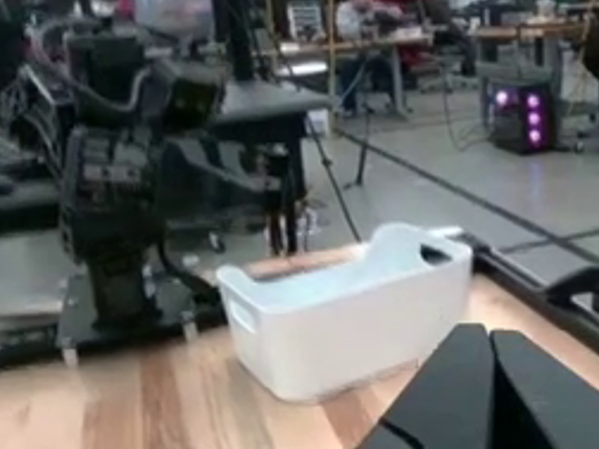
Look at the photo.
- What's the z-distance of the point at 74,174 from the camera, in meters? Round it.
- Close to 0.55 m.
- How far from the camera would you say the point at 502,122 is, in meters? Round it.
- Roughly 5.24 m.
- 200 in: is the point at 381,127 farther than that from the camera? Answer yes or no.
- Yes
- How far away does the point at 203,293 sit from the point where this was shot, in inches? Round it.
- The camera is 32 in from the point at 203,293.
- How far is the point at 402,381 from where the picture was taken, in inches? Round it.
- Close to 24 in.
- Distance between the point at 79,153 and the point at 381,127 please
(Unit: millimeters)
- Roughly 5886 mm in a straight line.
